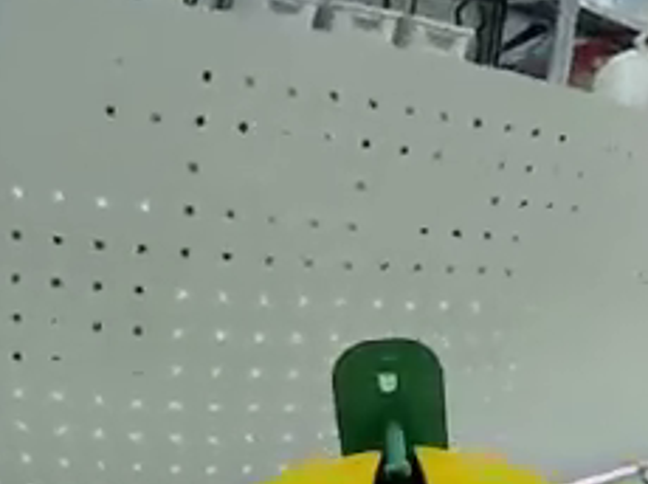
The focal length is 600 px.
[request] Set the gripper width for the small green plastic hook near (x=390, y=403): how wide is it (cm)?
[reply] 2.4 cm
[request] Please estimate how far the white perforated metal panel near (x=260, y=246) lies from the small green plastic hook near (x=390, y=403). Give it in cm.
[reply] 24.7 cm
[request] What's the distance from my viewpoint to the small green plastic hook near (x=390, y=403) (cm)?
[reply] 12.0 cm
